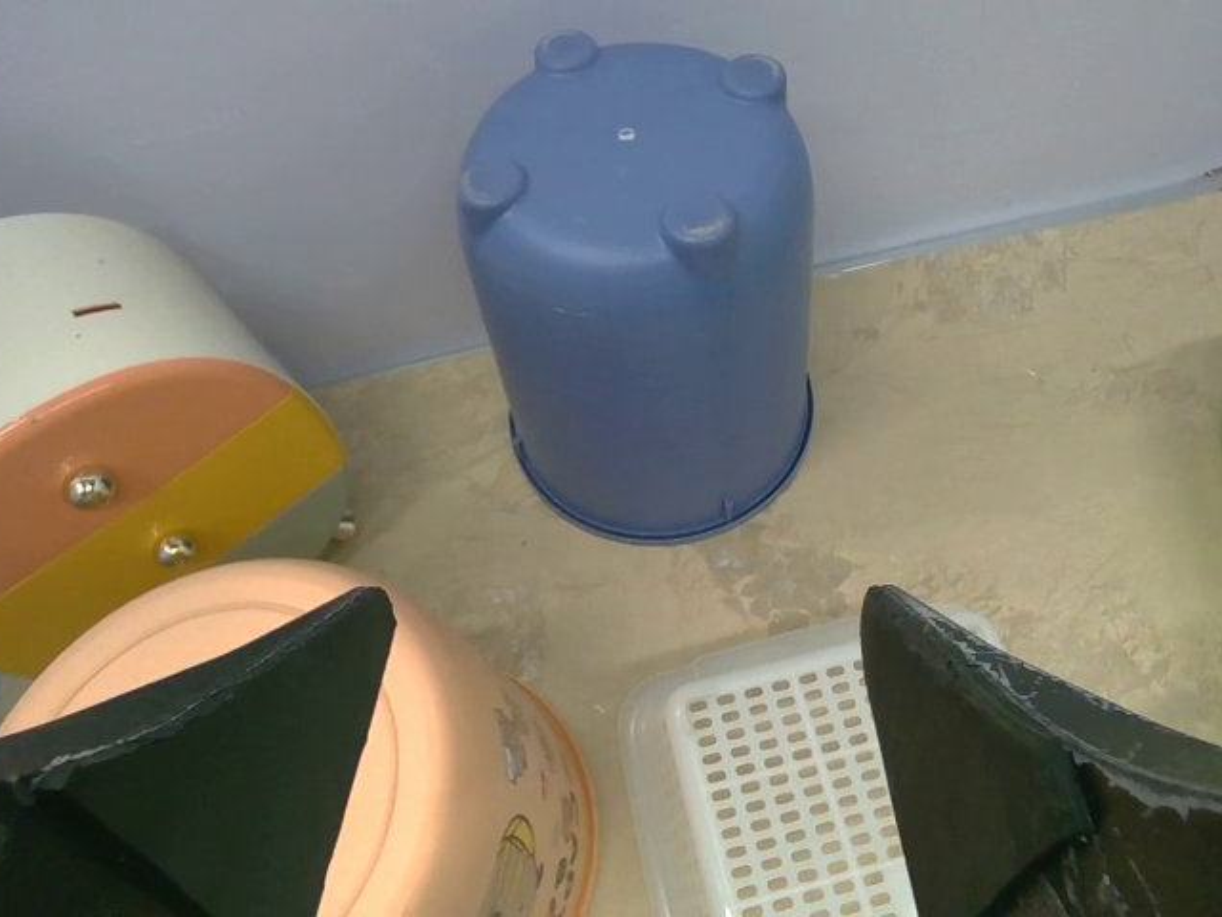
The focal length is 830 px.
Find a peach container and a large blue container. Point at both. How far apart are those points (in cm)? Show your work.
Peach container: pixel (470, 820), depth ≈ 31.0 cm
Large blue container: pixel (632, 195), depth ≈ 41.4 cm
Difference across the image ≈ 27.6 cm
Depth difference = 41.4 - 31.0 = 10.4 cm
Straight-line distance = √(difference across the image² + depth difference²) = √(27.6² + 10.4²) = 29.5 cm
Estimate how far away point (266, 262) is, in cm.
60.0
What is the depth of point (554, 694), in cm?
56.5
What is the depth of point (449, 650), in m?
0.353
